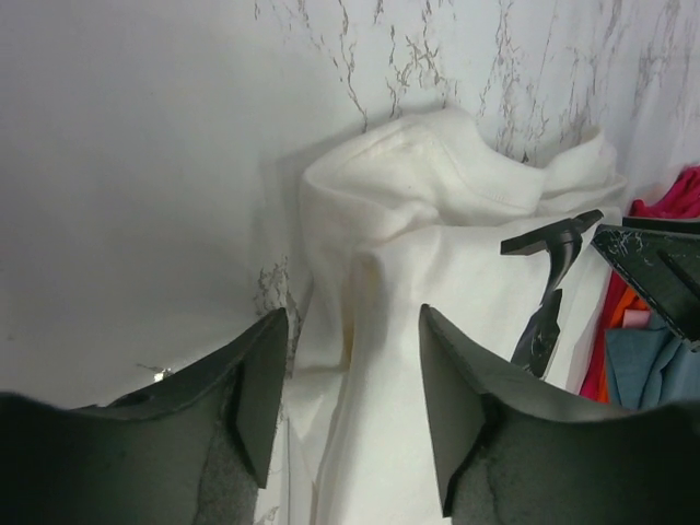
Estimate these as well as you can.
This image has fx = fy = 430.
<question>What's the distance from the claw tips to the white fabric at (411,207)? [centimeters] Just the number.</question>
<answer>4.8</answer>
